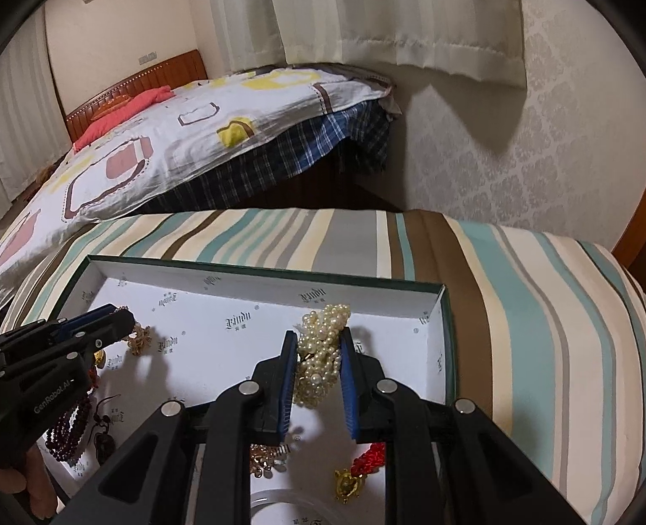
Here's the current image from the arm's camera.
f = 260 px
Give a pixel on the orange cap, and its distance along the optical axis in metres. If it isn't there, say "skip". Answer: skip
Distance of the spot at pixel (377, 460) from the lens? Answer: 0.094 metres
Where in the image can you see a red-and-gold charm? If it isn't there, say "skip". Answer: (358, 475)
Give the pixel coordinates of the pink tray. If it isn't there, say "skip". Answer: skip
